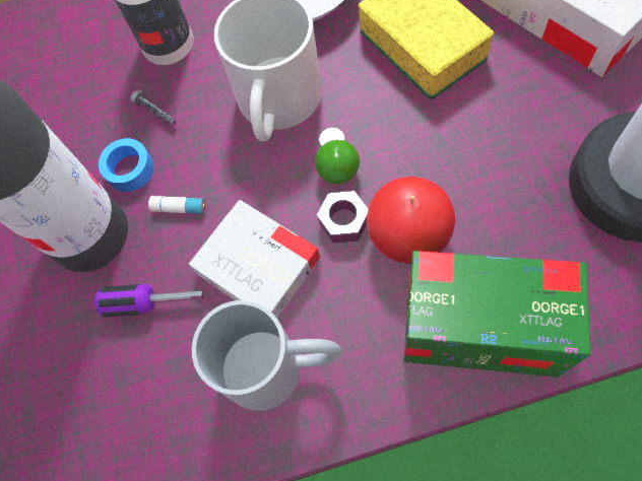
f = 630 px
Report the depth value at the sponge at 425,35. around 57.7 centimetres
In this picture, how far from the camera is the mug at 252,353? around 51.8 centimetres
Can you measure the spot at pixel 270,284 to the mug at 252,353? around 5.9 centimetres
